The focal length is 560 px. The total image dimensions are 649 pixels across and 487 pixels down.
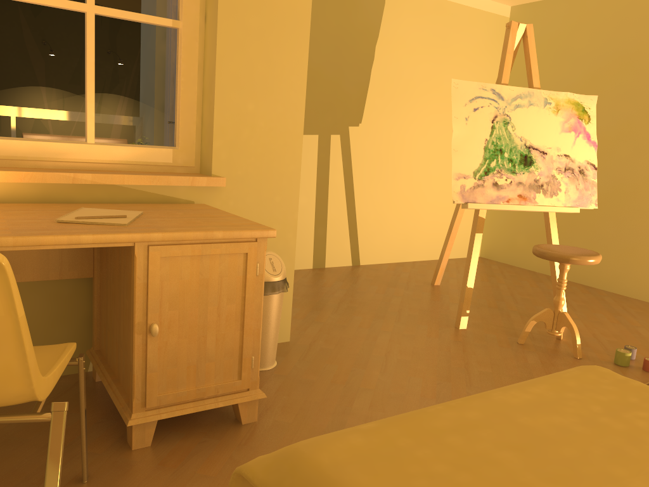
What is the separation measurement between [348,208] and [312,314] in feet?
4.94

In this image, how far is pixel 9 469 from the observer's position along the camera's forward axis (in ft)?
5.50

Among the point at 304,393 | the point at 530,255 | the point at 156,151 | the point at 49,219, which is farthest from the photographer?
the point at 530,255

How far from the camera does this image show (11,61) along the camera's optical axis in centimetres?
215

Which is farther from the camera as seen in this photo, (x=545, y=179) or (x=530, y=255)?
(x=530, y=255)

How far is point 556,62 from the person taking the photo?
4.89m

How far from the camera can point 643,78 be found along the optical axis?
4285 millimetres

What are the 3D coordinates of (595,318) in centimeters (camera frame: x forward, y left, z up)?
(376, -181, -50)

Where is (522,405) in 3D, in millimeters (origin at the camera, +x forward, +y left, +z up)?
(1390, -490, -400)

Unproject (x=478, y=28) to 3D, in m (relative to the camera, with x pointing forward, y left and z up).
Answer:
(5.10, -1.39, 1.95)

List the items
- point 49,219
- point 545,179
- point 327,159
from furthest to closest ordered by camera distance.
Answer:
point 327,159
point 545,179
point 49,219

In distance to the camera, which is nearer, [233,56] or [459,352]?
[233,56]

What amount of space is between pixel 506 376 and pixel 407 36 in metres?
3.11

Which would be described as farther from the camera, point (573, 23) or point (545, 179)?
point (573, 23)

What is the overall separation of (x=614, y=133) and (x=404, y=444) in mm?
4162

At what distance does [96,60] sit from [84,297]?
98 cm

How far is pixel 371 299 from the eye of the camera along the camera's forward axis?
381 centimetres

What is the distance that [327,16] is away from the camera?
13.9ft

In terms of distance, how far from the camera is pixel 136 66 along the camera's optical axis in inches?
94.4

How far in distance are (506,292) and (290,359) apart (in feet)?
7.42

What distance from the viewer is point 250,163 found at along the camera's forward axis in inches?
102

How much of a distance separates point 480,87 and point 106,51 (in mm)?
2076

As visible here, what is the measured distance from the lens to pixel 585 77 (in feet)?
15.4
